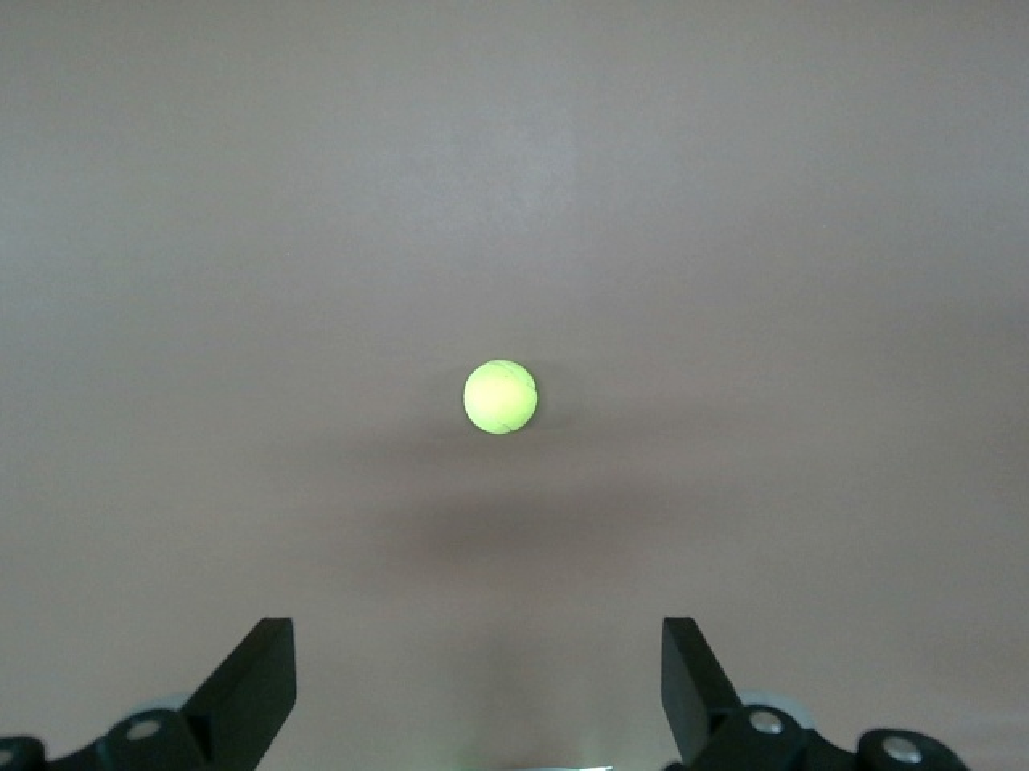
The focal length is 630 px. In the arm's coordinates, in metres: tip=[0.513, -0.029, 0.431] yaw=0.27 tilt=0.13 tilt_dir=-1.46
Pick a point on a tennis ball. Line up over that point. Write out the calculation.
Tennis ball: at (502, 386)
Going straight down, the gripper lands at: (517, 367)
Gap right in the image ≈ -0.013 m
Gap up in the image ≈ -0.013 m
Image right, in the arm's axes = (cos(yaw), sin(yaw)) = (cos(0.27), sin(0.27)) = (0.964, 0.267)
Image up, in the arm's axes = (-sin(yaw), cos(yaw)) = (-0.267, 0.964)
Move = gap right * image right + gap up * image up = -0.013 * (0.964, 0.267) + (-0.013) * (-0.267, 0.964) = (-0.009, -0.016) m
Goal = tip + move = (0.513, -0.029) + (-0.009, -0.016) = (0.504, -0.045) m
Length of the move = sqrt((-0.009)^2 + (-0.016)^2) = 0.018 m
Lined up before moving (within 0.02 m)? 0.018 < 0.02, so yes
